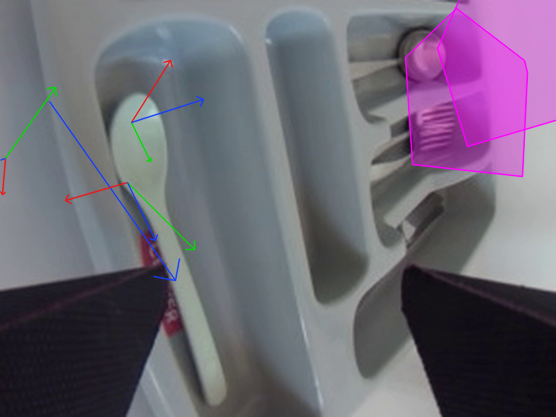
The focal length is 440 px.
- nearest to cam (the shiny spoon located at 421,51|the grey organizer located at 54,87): The grey organizer.
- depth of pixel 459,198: 15in.
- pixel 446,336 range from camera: 3in.
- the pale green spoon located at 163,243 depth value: 6in.
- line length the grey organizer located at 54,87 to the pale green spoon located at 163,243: 3in.
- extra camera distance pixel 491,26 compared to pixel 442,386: 19in.
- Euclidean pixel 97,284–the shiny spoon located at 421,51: 13in.
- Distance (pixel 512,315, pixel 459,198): 14in.
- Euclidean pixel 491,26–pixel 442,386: 25in.
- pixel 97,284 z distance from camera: 3in.
